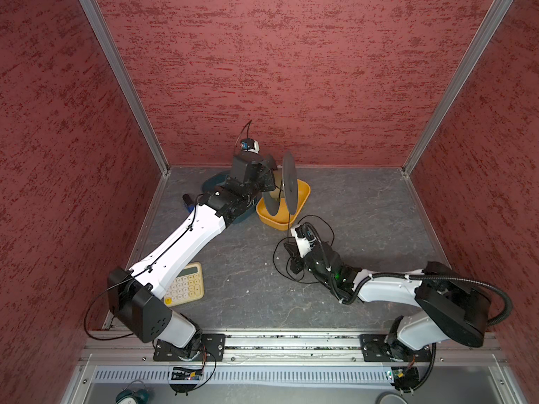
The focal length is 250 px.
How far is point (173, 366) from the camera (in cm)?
73.6
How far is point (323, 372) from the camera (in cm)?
72.5
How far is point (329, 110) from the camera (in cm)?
101.9
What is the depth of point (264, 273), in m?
0.91
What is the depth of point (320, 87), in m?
0.94
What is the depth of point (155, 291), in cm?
42.2
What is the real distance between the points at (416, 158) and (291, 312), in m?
0.91
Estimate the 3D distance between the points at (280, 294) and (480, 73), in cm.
98.8
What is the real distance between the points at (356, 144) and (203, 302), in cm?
89.8
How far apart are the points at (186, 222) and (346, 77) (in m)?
0.76
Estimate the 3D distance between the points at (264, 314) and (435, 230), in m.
0.79
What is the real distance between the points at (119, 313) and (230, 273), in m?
0.47
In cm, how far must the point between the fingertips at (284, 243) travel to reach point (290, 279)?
13.1
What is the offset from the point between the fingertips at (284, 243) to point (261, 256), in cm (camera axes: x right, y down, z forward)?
-8.1, 6.8, 10.1
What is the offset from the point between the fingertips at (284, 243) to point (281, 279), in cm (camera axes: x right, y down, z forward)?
-0.8, 13.8, 5.2
